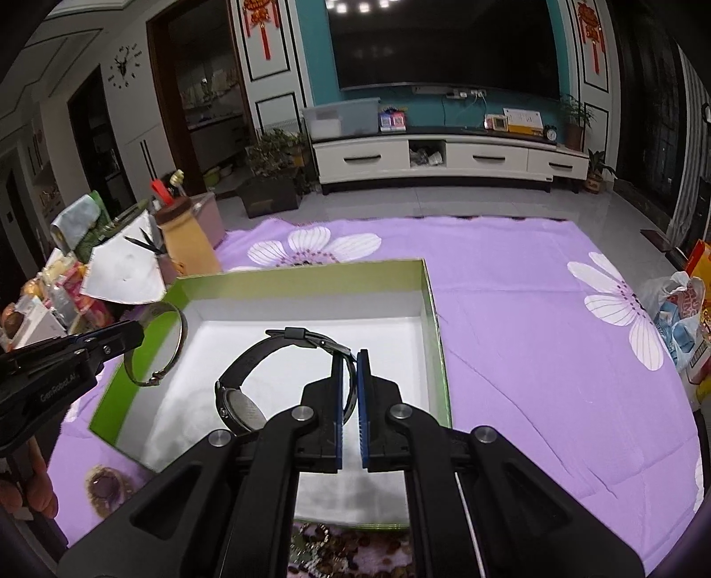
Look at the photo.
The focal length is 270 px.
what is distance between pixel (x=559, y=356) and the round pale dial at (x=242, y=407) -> Approx. 27.5 cm.
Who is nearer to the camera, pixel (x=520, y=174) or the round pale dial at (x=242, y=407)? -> The round pale dial at (x=242, y=407).
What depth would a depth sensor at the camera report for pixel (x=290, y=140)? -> Approx. 167.1 cm.
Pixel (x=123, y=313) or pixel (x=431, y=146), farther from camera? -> Pixel (x=431, y=146).
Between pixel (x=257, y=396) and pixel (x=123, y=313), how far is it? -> Approx. 35.8 cm.
